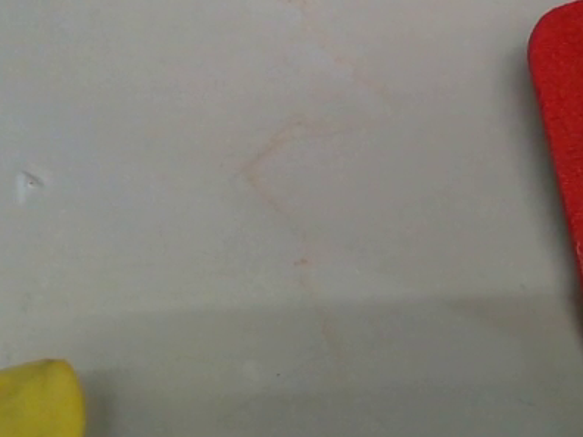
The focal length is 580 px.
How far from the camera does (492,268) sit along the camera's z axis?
9.3cm

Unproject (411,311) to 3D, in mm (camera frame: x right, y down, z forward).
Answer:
(20, 16, 97)

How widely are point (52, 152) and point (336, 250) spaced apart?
0.052 metres

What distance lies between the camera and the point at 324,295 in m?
0.100

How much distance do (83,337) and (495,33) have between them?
88 millimetres

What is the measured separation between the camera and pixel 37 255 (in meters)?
0.108

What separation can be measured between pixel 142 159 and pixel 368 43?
0.141 feet

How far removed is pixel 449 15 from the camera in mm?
86

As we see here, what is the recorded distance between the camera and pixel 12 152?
0.346 feet

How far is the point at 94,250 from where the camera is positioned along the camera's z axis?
106 millimetres

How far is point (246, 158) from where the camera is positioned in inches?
3.83

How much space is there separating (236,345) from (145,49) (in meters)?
0.053

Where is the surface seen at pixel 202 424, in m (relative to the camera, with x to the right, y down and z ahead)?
(-0.016, 0.037, 0.109)

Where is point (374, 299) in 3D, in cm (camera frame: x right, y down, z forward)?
(1.4, 1.4, 9.8)

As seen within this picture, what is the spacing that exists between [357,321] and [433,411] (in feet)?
0.067

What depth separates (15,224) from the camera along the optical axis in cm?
10.8

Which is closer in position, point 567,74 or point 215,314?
point 567,74

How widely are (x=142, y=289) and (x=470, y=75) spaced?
2.62 inches

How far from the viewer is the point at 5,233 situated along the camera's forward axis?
109 millimetres
